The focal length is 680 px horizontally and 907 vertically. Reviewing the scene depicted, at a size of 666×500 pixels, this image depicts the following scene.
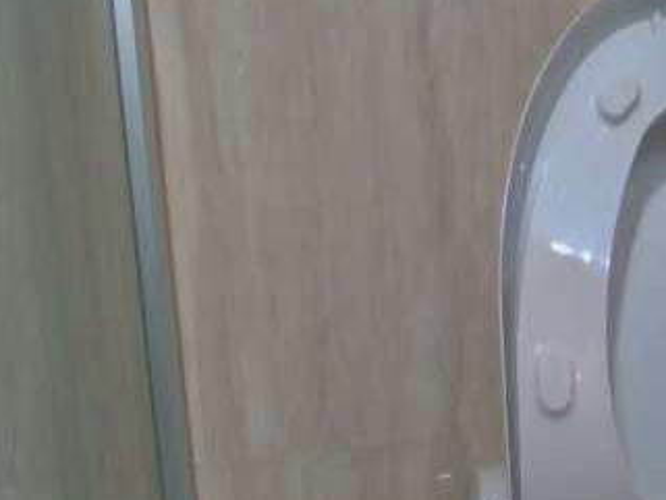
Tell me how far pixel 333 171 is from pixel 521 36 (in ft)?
0.913

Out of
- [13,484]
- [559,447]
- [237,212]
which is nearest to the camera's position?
[559,447]

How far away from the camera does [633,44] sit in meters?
0.606

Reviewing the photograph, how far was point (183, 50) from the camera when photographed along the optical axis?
36.42 inches

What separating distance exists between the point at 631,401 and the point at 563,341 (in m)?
0.102

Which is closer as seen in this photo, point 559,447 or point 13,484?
point 559,447

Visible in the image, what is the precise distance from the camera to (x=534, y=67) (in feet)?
2.812

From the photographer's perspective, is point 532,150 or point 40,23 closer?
point 532,150

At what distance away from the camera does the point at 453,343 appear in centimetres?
88.1

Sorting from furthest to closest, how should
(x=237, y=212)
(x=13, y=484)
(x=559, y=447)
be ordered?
(x=237, y=212) > (x=13, y=484) > (x=559, y=447)

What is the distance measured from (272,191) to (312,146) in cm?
6.8

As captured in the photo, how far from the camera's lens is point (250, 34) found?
91.0 cm

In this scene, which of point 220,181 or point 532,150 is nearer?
point 532,150

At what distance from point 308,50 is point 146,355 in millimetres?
354

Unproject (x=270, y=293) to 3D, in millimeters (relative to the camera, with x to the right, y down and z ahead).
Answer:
(-78, 45, 914)

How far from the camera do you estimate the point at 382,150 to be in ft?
2.917

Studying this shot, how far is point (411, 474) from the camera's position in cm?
89.0

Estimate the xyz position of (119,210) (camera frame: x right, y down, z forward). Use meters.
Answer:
(-0.256, -0.033, 0.887)

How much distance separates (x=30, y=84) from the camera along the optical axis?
0.900 m

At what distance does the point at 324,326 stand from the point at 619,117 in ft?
1.493

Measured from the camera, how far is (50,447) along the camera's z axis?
2.750 feet

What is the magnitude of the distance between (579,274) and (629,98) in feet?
0.432

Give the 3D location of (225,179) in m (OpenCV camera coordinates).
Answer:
(-0.135, -0.066, 0.920)
